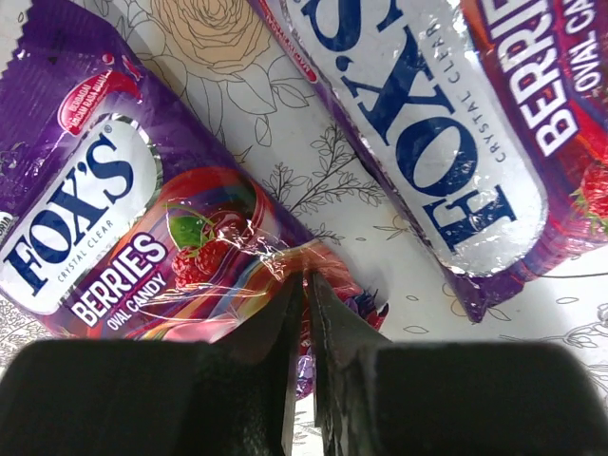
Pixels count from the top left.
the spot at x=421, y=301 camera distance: 152mm
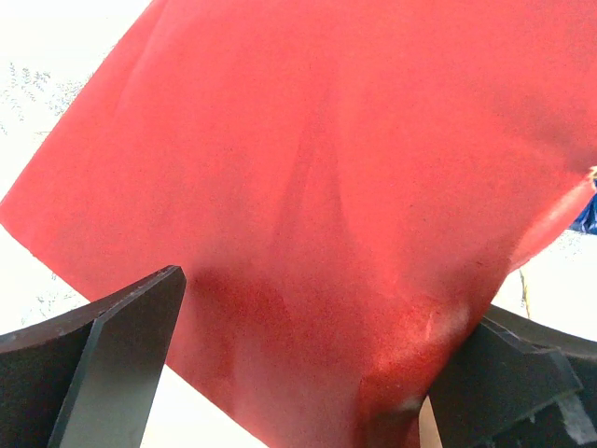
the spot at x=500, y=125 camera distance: 118mm
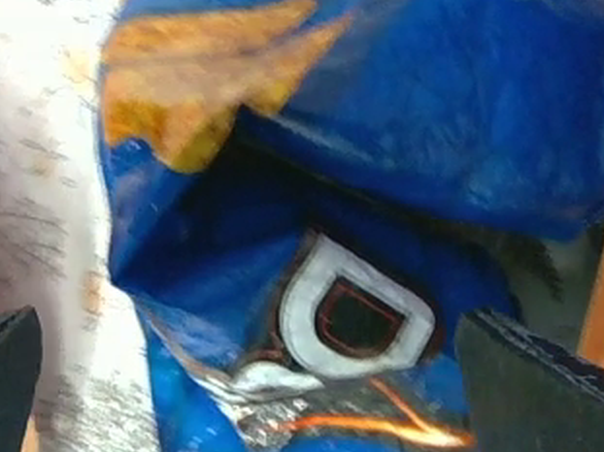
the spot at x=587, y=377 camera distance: 105mm
